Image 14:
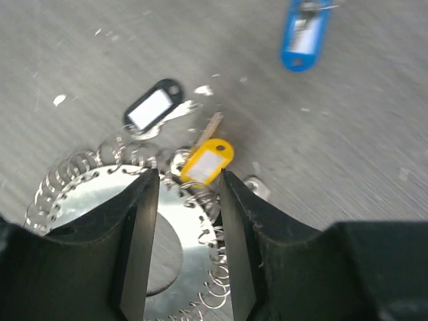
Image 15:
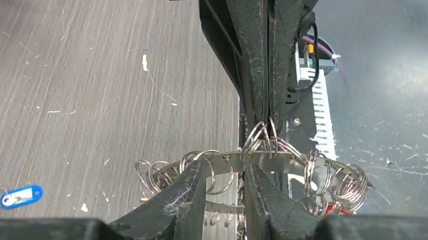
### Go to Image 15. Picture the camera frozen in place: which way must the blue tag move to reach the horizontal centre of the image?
Right.

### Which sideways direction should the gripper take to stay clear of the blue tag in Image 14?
Left.

